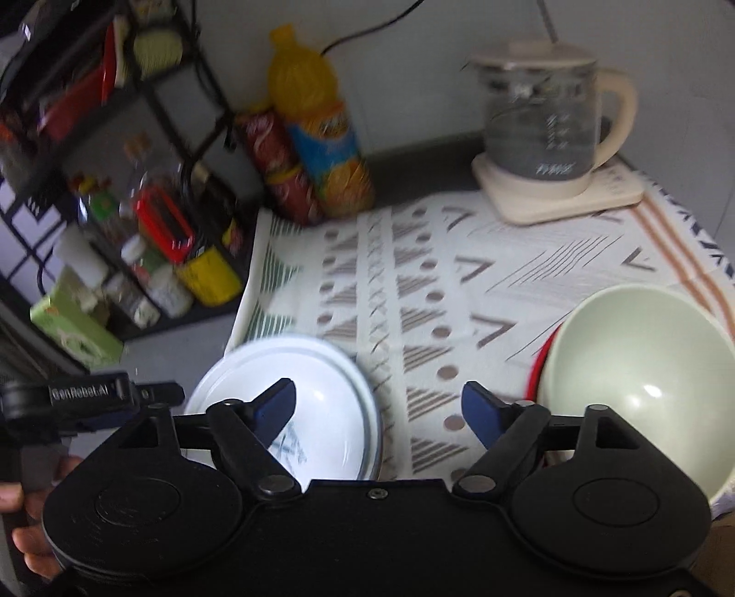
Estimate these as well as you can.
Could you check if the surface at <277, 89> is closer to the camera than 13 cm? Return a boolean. false
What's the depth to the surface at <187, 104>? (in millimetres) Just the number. 364
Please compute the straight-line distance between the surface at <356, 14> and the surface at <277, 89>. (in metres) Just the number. 0.147
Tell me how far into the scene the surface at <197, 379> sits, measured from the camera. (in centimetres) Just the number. 36.7
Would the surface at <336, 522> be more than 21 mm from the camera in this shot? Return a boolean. true
